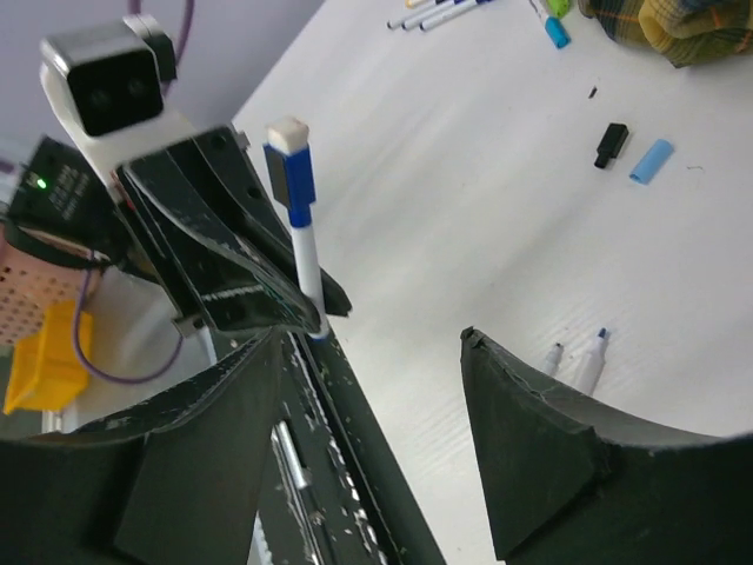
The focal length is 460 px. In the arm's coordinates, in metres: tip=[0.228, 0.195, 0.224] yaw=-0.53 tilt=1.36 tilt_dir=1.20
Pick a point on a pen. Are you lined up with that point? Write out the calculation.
Pen: pixel (592, 364)
Going straight down, the gripper lands at: (563, 412)
Gap right in the picture ≈ 0.026 m
Gap up in the picture ≈ 0.028 m
Picture right, in the arm's axes = (cos(yaw), sin(yaw)) = (cos(-0.53), sin(-0.53)) = (0.863, -0.506)
Picture up, in the arm's axes = (-sin(yaw), cos(yaw)) = (0.506, 0.863)
Move = gap right × picture right + gap up × picture up = 0.026 × (0.863, -0.506) + 0.028 × (0.506, 0.863) = (0.037, 0.011) m
New position = tip + move = (0.228, 0.195) + (0.037, 0.011) = (0.265, 0.206) m
Length of the move = √(0.037² + 0.011²) = 0.039 m
Lined up (within 0.02 m)? 0.039 ≥ 0.02, so no
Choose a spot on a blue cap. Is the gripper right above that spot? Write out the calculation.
Blue cap: pixel (657, 155)
Going straight down, the gripper lands at: (563, 412)
Gap right in the picture ≈ 0.094 m
Gap up in the picture ≈ 0.164 m
Picture right, in the arm's axes = (cos(yaw), sin(yaw)) = (cos(-0.53), sin(-0.53)) = (0.863, -0.506)
Picture up, in the arm's axes = (-sin(yaw), cos(yaw)) = (0.506, 0.863)
Move = gap right × picture right + gap up × picture up = 0.094 × (0.863, -0.506) + 0.164 × (0.506, 0.863) = (0.164, 0.094) m
New position = tip + move = (0.228, 0.195) + (0.164, 0.094) = (0.392, 0.289) m
Length of the move = √(0.164² + 0.094²) = 0.189 m
Lined up (within 0.02 m)? 0.189 ≥ 0.02, so no
